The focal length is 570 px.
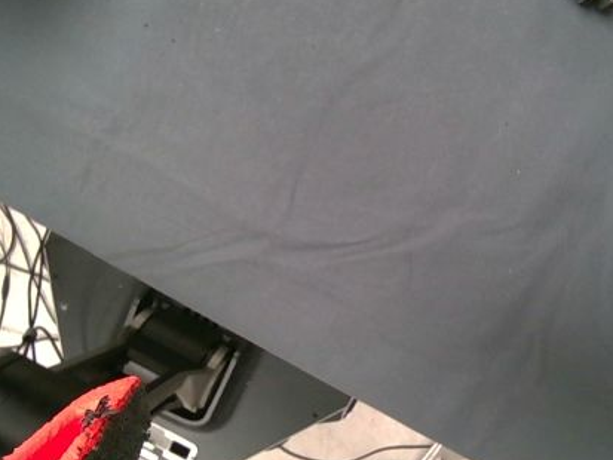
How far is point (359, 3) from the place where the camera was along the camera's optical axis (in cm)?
29.9

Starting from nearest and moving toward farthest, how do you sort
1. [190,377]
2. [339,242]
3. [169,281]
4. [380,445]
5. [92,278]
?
[339,242]
[169,281]
[190,377]
[92,278]
[380,445]

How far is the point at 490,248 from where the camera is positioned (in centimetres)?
31.2

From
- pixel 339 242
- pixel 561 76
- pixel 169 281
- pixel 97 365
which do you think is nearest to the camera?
pixel 561 76

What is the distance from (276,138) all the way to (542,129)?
0.145 metres

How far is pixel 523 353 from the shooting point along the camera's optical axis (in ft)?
1.046

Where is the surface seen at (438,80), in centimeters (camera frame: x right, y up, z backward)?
(7.0, 7.9, -29.9)

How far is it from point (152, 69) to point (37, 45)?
6.8 centimetres

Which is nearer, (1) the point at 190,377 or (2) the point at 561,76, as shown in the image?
(2) the point at 561,76

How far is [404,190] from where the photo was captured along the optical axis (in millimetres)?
316

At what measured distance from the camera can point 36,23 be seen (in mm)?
338

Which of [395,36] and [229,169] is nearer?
[395,36]

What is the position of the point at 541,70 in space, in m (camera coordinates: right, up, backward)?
(0.121, 0.082, -0.284)

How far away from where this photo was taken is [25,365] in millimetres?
630

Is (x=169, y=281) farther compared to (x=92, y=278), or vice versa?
(x=92, y=278)

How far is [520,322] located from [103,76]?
0.276 meters

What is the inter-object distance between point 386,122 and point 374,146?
1.4cm

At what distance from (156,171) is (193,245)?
0.048 metres

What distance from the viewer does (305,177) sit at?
1.070 ft

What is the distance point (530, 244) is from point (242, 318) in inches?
6.91

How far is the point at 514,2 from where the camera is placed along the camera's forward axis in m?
0.279

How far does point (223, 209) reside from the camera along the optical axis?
340mm

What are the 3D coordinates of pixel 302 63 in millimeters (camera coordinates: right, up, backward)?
(-2, 91, -314)
